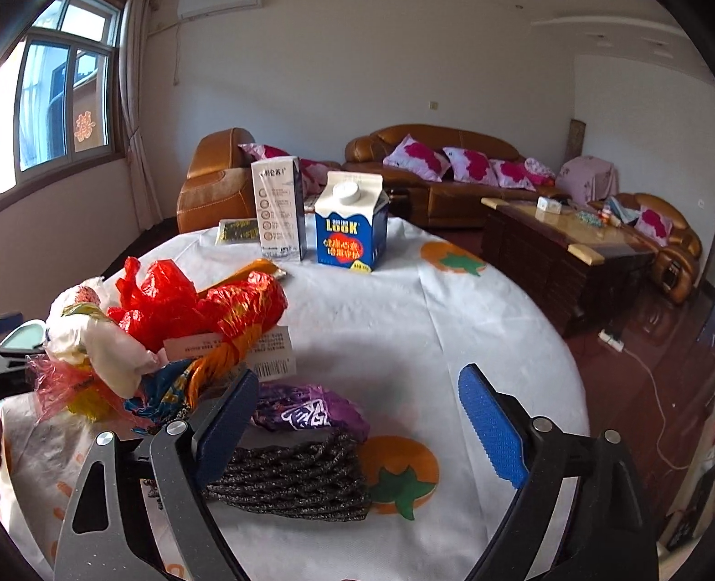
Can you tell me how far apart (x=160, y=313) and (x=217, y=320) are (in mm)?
37

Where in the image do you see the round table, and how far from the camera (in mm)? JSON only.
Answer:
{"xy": [450, 323], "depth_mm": 249}

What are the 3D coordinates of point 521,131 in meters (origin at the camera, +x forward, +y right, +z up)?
(2.729, 2.094, 2.040)

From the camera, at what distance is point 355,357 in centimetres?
21.7

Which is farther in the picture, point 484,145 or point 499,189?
point 484,145

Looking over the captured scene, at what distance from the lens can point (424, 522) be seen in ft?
0.34

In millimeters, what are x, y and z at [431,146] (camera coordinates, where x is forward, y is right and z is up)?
(2324, 690, 1340)

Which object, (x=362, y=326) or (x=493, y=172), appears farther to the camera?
(x=493, y=172)

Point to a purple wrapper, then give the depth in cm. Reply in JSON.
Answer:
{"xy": [309, 410], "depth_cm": 14.1}

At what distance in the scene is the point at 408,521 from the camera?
0.11m

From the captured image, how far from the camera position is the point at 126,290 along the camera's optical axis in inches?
4.42

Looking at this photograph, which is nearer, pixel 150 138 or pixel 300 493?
pixel 300 493

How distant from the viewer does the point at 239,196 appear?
113.5 centimetres

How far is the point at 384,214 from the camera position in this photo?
0.34m

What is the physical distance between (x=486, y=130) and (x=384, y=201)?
10.678ft

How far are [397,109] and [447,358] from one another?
9.489 ft

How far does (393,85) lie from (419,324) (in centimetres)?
289.7

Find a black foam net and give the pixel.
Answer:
[291,483]

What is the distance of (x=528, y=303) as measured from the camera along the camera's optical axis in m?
0.27

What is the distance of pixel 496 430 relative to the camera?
7.2 cm
